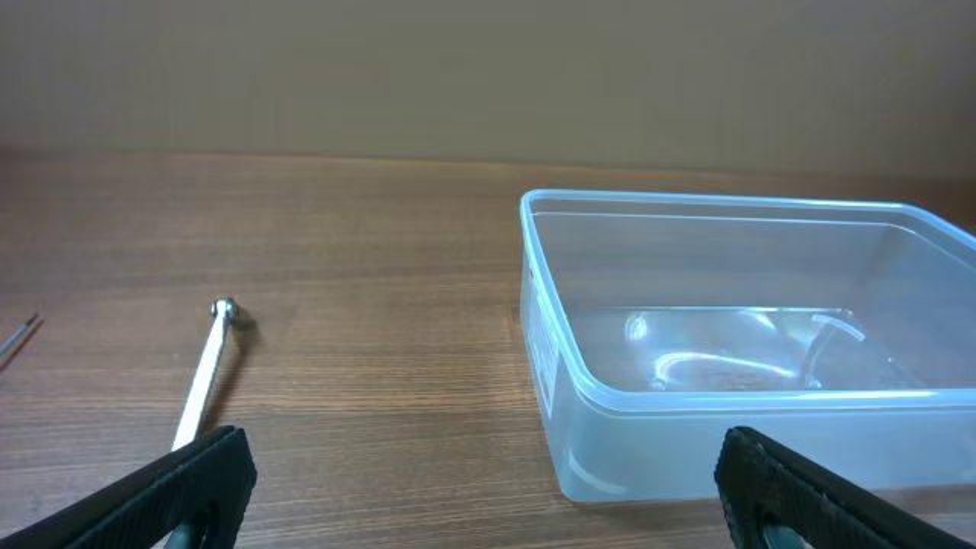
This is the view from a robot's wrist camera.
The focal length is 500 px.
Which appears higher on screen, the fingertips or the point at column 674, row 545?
the fingertips
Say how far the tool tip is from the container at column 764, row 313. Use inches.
15.1
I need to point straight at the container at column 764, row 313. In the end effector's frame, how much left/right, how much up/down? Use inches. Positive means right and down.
(8.9, 5.2)
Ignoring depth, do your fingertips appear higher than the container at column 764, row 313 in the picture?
no
